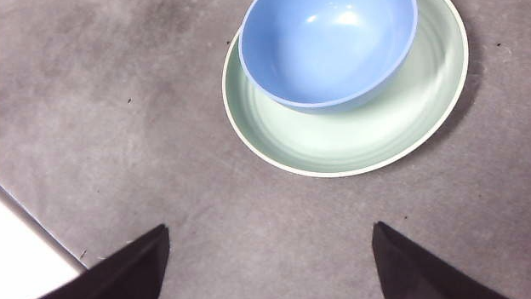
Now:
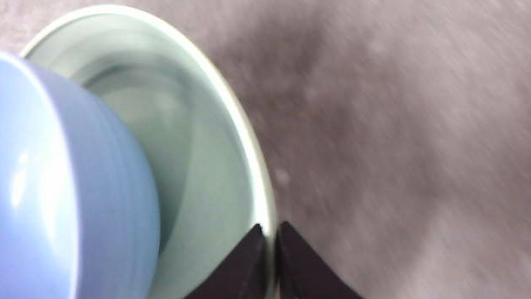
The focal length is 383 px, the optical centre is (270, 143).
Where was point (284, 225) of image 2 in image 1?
on the gripper
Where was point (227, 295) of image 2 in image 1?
on the gripper
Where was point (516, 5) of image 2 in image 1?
out of view
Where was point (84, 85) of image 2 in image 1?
out of view
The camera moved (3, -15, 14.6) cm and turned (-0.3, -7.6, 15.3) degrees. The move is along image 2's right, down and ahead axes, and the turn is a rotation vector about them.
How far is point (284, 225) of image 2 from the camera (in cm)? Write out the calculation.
In image 1: it moves with the camera, so can't triangulate
Estimated depth ≈ 11.8 cm
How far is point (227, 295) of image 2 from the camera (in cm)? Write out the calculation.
In image 1: it moves with the camera, so can't triangulate
Estimated depth ≈ 8.0 cm
